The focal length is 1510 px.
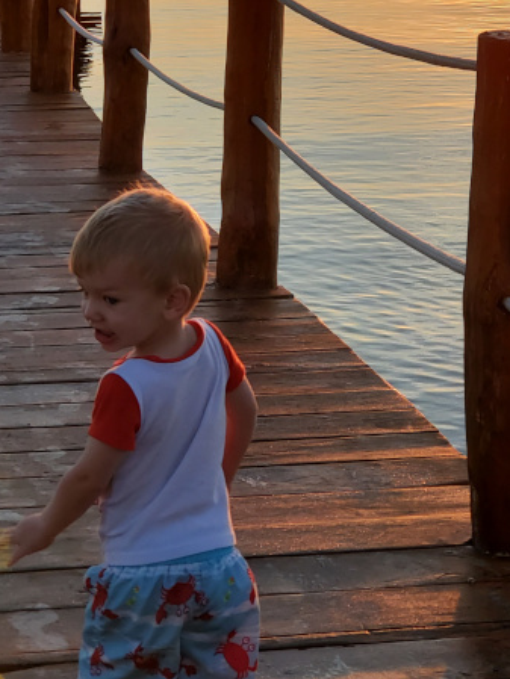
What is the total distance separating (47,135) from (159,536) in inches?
226

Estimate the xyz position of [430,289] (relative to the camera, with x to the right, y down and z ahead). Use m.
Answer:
(1.20, -0.34, 10.27)

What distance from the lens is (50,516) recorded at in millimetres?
2042

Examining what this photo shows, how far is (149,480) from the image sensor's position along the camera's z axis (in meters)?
2.03

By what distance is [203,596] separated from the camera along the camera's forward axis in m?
2.04

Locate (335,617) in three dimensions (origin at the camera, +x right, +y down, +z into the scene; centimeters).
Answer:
(15, 50, 275)

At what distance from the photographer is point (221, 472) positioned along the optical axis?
6.88ft

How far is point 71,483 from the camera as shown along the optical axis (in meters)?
2.01

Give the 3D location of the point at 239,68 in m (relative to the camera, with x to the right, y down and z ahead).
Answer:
(-0.05, -0.87, 4.82)

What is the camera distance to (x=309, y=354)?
428 centimetres

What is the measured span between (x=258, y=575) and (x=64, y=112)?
220 inches

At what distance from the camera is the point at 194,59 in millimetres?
20024

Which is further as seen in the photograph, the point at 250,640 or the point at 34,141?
the point at 34,141

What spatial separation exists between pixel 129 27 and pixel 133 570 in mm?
4606

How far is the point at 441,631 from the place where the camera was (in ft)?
8.85

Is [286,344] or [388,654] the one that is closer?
[388,654]

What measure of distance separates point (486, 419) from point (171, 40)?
1969 centimetres

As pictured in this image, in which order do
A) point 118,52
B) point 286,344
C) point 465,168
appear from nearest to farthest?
point 286,344, point 118,52, point 465,168

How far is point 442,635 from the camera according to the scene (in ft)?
8.80

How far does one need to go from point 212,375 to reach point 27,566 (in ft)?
3.48

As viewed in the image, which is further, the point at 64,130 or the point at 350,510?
the point at 64,130

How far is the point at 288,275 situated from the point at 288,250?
802 mm

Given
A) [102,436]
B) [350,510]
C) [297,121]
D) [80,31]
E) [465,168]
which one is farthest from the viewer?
[297,121]
